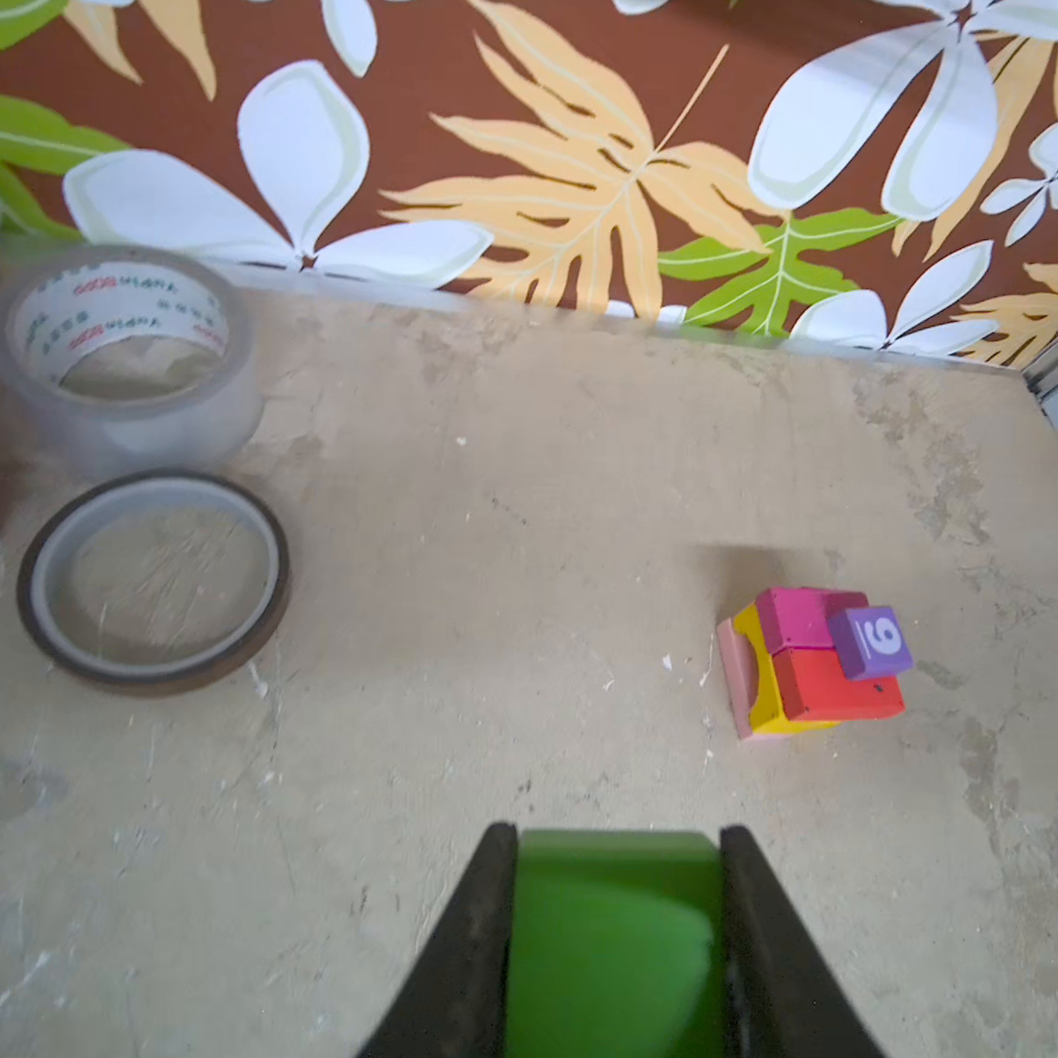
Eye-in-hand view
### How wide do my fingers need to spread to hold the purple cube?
1.3 inches wide.

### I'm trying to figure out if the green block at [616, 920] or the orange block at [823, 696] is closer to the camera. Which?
It looks like the green block is nearer.

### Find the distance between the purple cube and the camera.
It's 11.3 inches away.

